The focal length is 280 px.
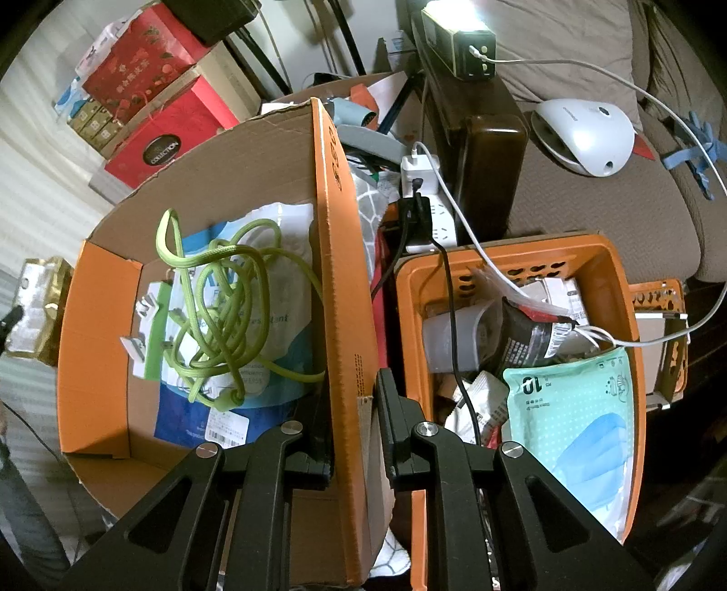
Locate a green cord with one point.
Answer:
(218, 300)

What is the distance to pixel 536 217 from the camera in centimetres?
34.9

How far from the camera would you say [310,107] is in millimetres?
145

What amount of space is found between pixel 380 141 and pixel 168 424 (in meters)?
0.510

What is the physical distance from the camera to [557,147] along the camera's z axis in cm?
34.3

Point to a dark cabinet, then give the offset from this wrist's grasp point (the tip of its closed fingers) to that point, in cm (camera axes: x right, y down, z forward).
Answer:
[485, 149], offset (13.7, -20.0, 11.6)

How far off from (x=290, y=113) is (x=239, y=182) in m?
0.077

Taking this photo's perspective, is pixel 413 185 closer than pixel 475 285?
No

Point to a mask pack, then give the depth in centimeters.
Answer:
(572, 409), 16.1 centimeters

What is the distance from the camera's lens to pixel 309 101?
0.140 m

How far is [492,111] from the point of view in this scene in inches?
9.58

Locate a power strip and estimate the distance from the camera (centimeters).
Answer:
(442, 228), 37.5 centimeters

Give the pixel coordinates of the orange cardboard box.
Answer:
(341, 272)

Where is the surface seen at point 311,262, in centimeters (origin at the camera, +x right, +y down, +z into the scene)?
(-3.1, -2.8, 18.9)

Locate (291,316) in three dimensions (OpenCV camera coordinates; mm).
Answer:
(-41, 9, 173)

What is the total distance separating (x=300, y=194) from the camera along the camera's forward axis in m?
0.221

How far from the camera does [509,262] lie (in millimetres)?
235

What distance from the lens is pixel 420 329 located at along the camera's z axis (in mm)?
257

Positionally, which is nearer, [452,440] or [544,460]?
[452,440]

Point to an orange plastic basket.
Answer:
[627, 291]

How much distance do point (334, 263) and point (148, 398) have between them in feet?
0.851

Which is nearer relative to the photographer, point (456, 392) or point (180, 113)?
point (456, 392)

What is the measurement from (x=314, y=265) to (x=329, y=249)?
94 millimetres
